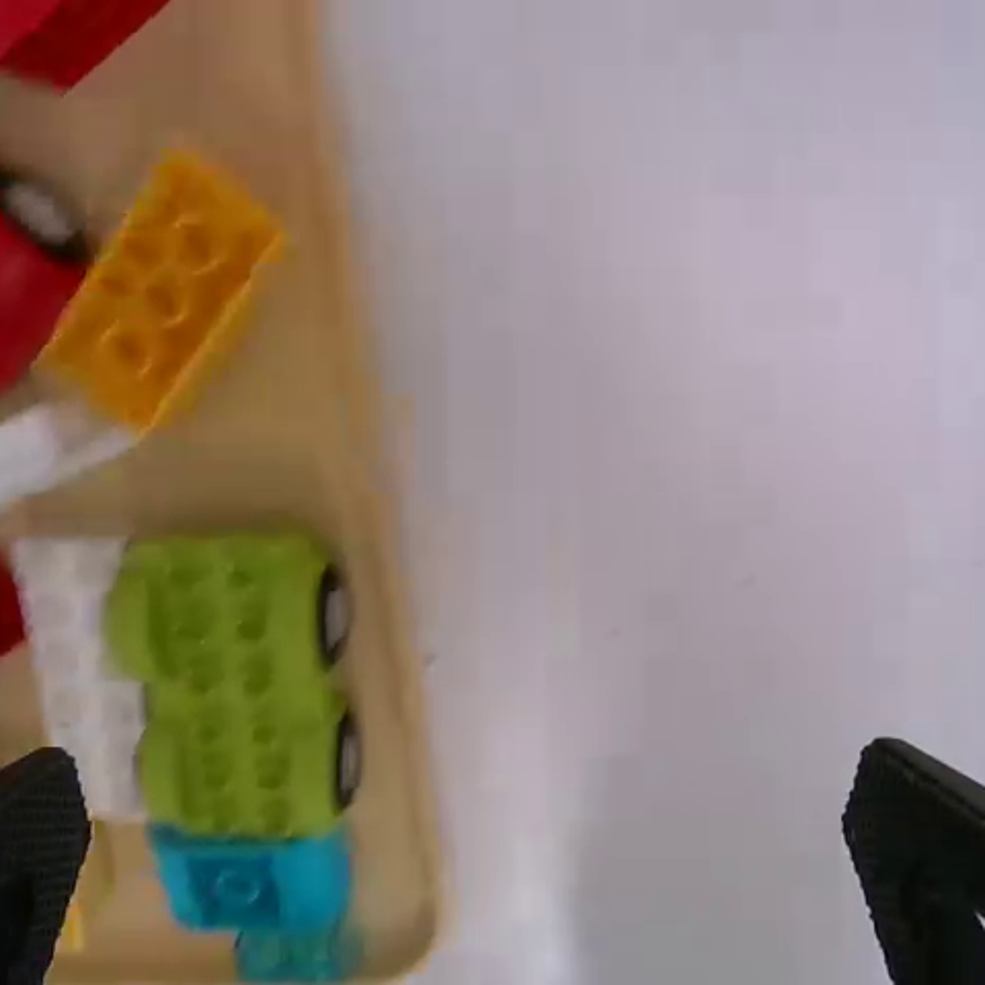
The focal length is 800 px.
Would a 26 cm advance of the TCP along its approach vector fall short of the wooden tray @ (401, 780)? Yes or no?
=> No
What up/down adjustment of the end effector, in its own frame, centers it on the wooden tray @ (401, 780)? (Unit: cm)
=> 11.8 cm down
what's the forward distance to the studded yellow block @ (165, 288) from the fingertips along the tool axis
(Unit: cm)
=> Roughly 11.7 cm
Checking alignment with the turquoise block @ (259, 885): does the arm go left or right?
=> Left
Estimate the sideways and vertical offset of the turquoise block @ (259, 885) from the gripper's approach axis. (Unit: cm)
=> 6.3 cm to the left / 13.8 cm down
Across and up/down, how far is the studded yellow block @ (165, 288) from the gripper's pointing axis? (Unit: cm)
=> 7.0 cm to the left / 3.5 cm up
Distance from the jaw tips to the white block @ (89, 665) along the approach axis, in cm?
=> Roughly 12.0 cm
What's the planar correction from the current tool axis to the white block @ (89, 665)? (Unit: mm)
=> 111 mm to the left / 75 mm down
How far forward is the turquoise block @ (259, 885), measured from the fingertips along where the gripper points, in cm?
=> Roughly 9.5 cm
